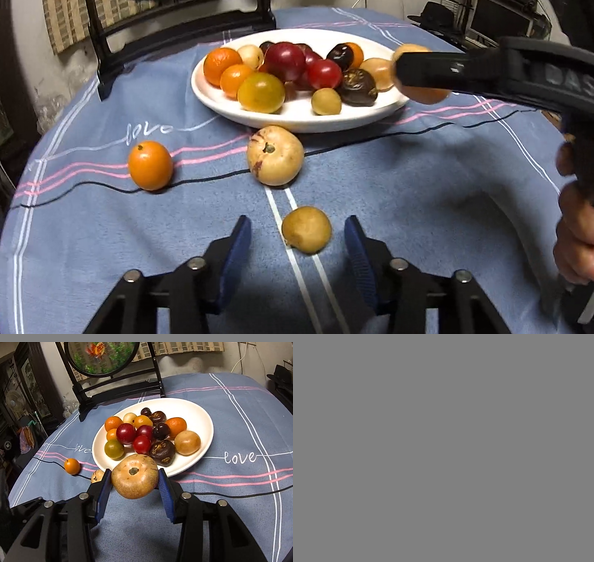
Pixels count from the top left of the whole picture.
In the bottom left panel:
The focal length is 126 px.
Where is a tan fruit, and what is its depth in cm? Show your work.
Location: (134, 476)
Opposite edges: (122, 459), (148, 493)
Size in pixels = √((148 − 122)² + (493 − 459)²) = 43 px
Actual size ≈ 4.2 cm
Distance from the camera = focal length × actual size / size in pixels = 126 × 4.2 / 43 = 12.3 cm
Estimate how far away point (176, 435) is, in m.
0.214
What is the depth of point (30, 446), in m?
1.465
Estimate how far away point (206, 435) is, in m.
0.204
